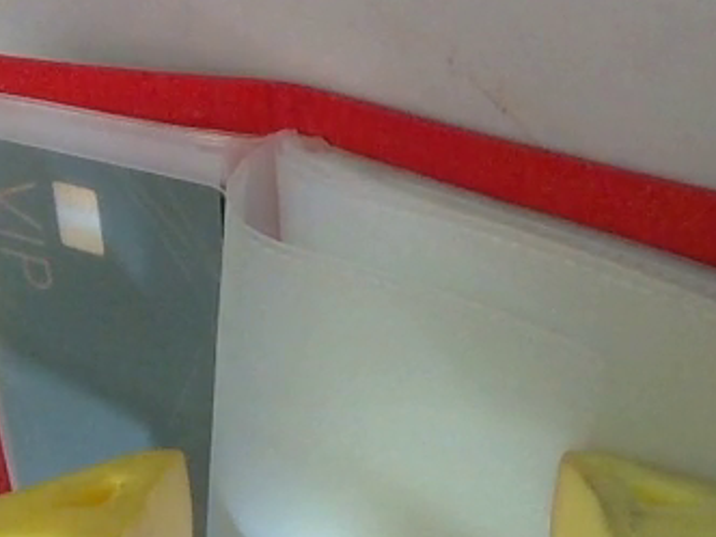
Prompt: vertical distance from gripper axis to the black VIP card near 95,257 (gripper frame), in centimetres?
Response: 0.5 cm up.

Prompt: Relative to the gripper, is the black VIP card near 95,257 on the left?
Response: Yes.

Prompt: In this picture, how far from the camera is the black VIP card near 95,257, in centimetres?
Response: 12.9 cm.

